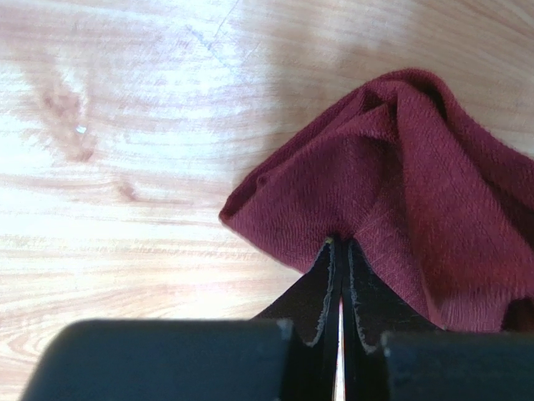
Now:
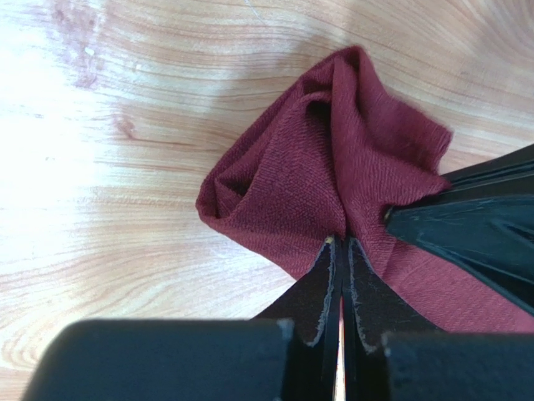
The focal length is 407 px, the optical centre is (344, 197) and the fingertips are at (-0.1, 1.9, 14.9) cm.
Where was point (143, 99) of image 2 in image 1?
[138, 166]
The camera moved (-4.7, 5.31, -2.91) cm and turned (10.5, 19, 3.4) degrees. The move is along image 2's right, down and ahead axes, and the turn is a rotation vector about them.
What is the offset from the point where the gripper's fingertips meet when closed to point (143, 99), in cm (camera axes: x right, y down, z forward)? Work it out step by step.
Same point in image 1: (138, 166)
Lens distortion: small
With the camera's turn undone = (138, 166) rotated by (-10.5, -19, -3.4) degrees = (-77, 264)
Disparity in x = -77 - 143 = -220 px
Pixels from centre = -77 - 344 = -421 px
Depth = (focal length * move right - pixels from centre * move ahead) / disparity = (407 * (-4.7) - (-421) * (-2.91)) / (-220) = (-1912.9 - 1225.11) / (-220) = -3138.01 / (-220) = 14.3 cm
Right of the camera = (x - centre x) * depth / focal length = (143 - 344) * 14.3 / 407 = -7.1 cm
Down from the camera = (y - centre y) * depth / focal length = (99 - 197) * 14.3 / 407 = -3.4 cm
Offset = (right, down, depth) - fingertips = (-7.1, -3.4, 14.3) - (-0.1, 1.9, 14.9) = (-7.0, -5.3, -0.6) cm
Between the fingers? no
